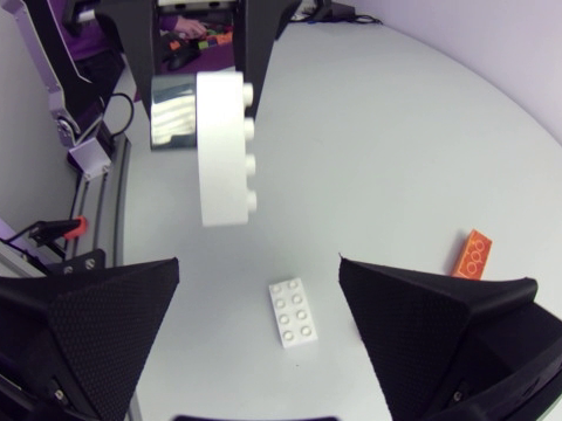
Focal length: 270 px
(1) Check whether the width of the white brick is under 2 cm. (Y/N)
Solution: N
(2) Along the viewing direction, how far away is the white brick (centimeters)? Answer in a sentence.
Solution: Relative to the camera, the white brick sits at a depth of 23.6 cm.
